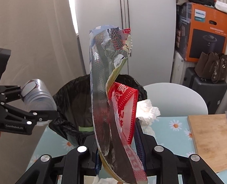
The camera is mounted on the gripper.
Depth to the daisy tablecloth at x=174, y=128, please. A rough figure will do.
Answer: 405 millimetres
How much greater is the camera distance to the surface at x=162, y=59 than to the cutting board at x=216, y=136? A rough figure will do.
Answer: 899 millimetres
farther from camera: the surface at x=58, y=119 or the surface at x=168, y=48?
Answer: the surface at x=168, y=48
